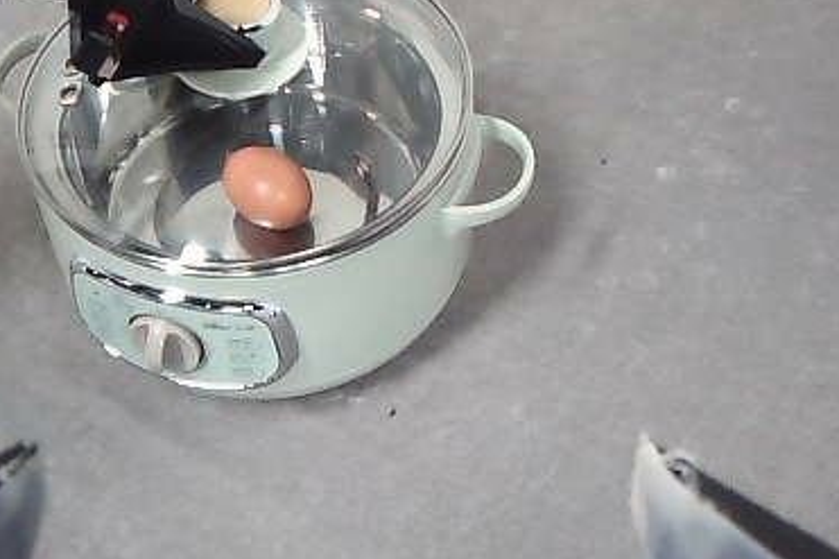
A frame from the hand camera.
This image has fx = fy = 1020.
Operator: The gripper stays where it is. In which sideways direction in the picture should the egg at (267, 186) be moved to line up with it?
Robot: Right.
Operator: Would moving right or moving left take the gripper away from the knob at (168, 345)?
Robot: Right.
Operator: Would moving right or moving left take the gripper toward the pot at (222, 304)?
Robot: Left.
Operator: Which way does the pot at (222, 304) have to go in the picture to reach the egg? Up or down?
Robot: Up.
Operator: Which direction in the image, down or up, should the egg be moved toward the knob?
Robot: Down.
